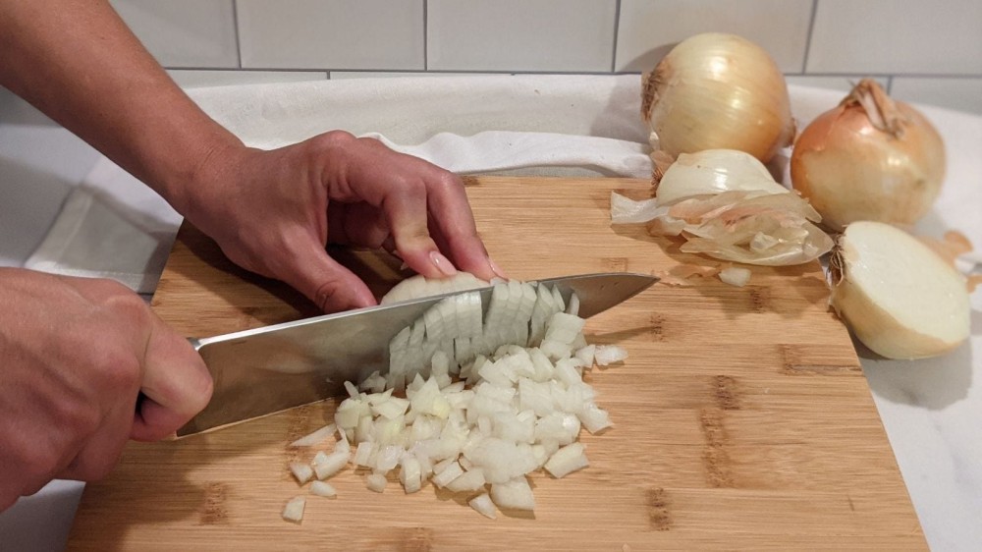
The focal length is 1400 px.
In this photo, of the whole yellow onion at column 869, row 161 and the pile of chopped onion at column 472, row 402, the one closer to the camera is the pile of chopped onion.
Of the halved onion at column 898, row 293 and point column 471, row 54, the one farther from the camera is point column 471, row 54.
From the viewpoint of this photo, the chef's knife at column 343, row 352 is 0.60m away.
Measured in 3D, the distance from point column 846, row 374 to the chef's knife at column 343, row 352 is 0.23m.
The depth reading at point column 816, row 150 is 0.72m.
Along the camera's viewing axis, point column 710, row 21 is 0.80m out.
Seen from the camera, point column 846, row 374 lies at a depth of 0.63m.
